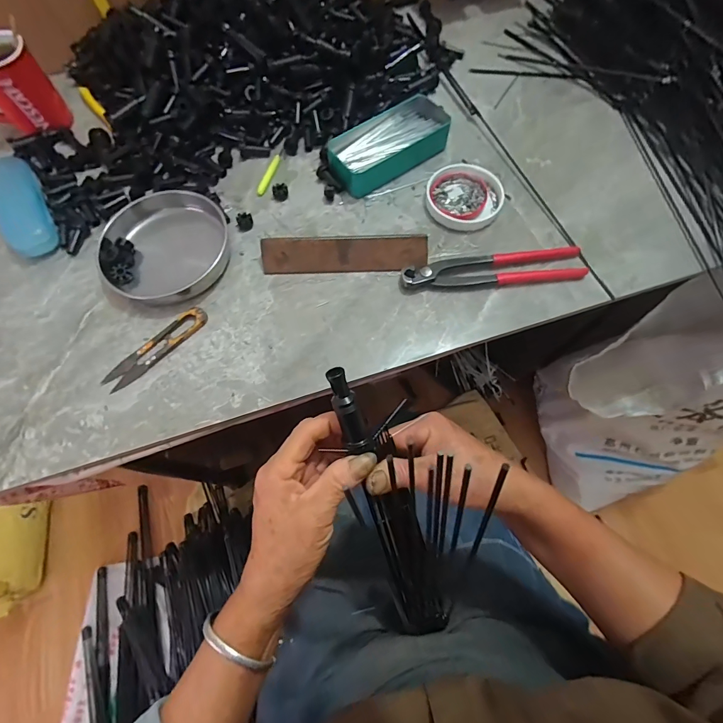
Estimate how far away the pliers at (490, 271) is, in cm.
40.4
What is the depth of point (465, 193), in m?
0.43
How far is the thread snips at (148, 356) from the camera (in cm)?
37.8
